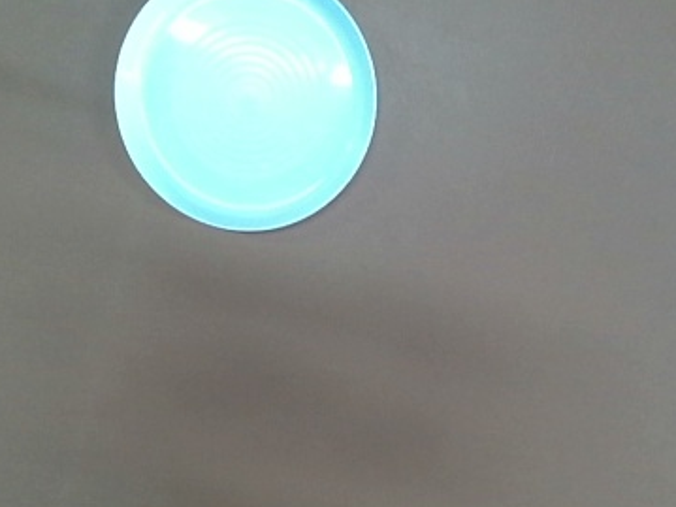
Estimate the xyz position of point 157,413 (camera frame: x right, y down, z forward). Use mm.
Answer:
(-146, 129, 576)

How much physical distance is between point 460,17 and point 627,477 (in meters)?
0.39

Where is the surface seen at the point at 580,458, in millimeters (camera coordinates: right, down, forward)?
(199, 168, 587)

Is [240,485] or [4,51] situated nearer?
[4,51]

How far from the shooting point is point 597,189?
55.5 cm

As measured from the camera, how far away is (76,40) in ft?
1.75

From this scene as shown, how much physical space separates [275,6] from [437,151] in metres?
0.15

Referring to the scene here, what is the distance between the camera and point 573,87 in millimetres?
544

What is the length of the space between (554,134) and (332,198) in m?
0.17

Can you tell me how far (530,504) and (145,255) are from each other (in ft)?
1.22

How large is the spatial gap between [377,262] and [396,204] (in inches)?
1.83

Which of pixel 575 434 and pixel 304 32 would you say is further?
pixel 575 434

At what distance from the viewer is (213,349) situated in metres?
0.57

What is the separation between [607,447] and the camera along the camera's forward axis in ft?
1.92

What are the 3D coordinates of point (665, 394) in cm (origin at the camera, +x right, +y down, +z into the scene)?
(26.3, 11.4, 58.0)

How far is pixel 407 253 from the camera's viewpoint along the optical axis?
560mm

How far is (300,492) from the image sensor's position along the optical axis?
588mm

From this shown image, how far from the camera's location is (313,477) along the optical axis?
586 millimetres

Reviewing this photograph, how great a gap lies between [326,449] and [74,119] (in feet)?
1.05

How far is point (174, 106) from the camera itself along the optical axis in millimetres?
538

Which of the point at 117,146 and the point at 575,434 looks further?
the point at 575,434
